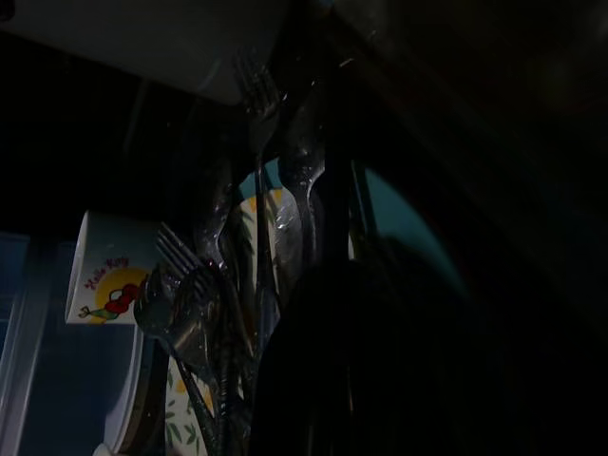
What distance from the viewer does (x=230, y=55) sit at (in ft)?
0.804

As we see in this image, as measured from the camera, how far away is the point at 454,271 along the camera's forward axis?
100 mm

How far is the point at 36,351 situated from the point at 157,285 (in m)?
0.182

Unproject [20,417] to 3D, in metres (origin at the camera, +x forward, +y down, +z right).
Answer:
(0.323, 0.164, -0.241)

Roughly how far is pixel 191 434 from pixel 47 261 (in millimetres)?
236

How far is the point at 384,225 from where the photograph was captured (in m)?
0.113

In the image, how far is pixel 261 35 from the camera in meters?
0.245

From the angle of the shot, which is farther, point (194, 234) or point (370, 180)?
point (194, 234)

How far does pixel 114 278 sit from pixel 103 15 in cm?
16.5

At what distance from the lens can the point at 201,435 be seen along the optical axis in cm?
19.9

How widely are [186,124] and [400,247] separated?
0.332 meters

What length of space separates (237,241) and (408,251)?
0.339 ft

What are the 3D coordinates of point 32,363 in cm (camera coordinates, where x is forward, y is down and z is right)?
(31.9, 11.7, -22.8)

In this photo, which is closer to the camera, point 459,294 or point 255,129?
point 459,294

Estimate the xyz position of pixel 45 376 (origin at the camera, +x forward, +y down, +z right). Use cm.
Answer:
(32.9, 13.2, -22.5)

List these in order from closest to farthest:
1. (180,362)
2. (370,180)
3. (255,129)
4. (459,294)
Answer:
(459,294)
(370,180)
(255,129)
(180,362)

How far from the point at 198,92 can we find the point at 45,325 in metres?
0.236

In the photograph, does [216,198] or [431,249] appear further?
[216,198]

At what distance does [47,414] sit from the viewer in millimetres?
339

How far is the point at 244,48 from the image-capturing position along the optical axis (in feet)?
0.799

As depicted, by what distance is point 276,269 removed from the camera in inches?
4.88

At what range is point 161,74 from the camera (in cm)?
25.2

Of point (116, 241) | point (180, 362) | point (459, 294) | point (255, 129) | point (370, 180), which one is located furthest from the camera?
point (116, 241)
